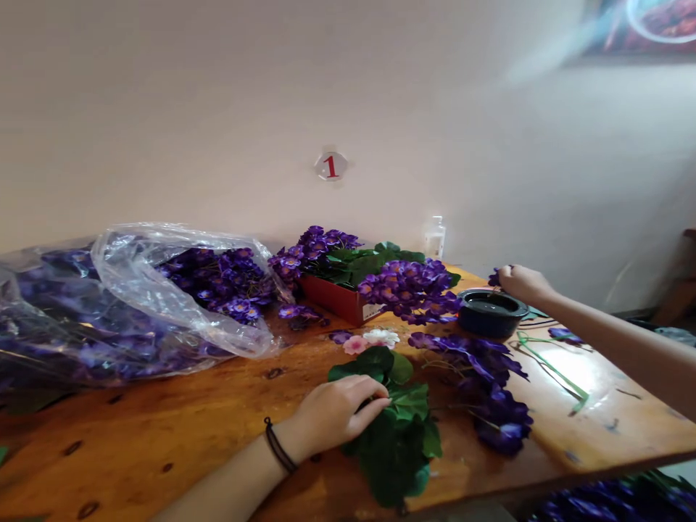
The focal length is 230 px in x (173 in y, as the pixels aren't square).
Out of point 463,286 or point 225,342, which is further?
point 463,286

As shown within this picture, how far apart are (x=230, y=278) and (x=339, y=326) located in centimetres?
33.2

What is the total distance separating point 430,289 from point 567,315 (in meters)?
0.160

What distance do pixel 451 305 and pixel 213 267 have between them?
1.888ft

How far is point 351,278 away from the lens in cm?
52.3

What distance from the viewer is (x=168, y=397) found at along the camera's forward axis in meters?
0.326

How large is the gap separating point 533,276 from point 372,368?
0.314 meters

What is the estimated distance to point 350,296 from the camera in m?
0.471

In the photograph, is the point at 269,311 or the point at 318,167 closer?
the point at 269,311

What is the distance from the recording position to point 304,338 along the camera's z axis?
18.13 inches

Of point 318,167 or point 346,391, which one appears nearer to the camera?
point 346,391

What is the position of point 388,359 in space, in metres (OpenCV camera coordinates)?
(0.060, 0.199, 0.353)

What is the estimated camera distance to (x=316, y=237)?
58.6 cm

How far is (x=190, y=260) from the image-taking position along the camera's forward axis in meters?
0.564

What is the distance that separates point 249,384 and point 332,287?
268 mm

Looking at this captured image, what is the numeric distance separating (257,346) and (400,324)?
29.9cm

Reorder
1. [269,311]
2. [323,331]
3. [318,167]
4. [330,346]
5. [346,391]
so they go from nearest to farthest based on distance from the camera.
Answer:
[346,391] → [330,346] → [323,331] → [269,311] → [318,167]

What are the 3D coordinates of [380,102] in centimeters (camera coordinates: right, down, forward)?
(8.8, -58.9, 65.4)

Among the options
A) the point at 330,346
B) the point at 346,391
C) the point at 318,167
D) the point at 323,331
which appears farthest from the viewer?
the point at 318,167

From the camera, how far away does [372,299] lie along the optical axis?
0.414 m

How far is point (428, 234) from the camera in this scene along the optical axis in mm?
851

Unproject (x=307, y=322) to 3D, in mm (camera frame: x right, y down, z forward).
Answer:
(-93, 187, 508)

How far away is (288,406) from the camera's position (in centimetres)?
31.2
